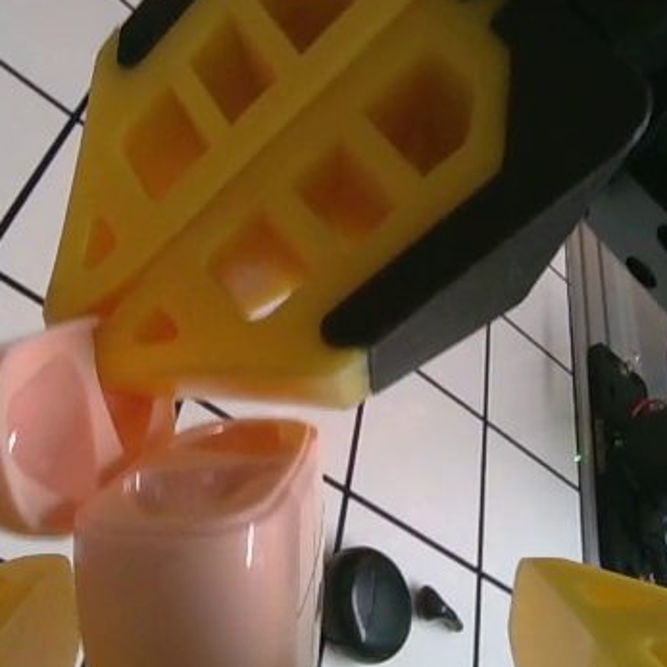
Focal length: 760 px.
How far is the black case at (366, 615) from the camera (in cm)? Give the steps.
True span ~ 4.7 cm
Opposite edges: (363, 661), (372, 548)
Span in the image = sqrt((372 - 363)**2 + (661 - 548)**2) = 113 px
Distance = focal length * true span / span in the image = 760 * 4.7 / 113 = 31.6 cm
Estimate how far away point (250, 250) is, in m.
0.088
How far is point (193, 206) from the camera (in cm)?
8.7
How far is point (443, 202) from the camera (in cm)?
7.6
